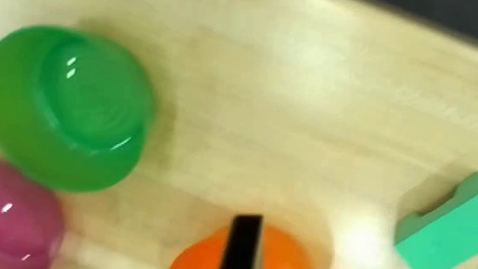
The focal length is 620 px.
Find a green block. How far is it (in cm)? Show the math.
Location: (444, 236)
Opposite edges: (438, 208), (470, 257)
Span in pixels = sqrt((470 - 438)**2 + (257 - 208)**2) = 59 px
Physical span ~ 4.1 cm
Depth = focal length * physical span / span in pixels = 620 * 4.1 / 59 = 43.1 cm
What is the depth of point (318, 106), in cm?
44.4
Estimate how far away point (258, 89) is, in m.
0.45
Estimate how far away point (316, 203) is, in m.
0.47
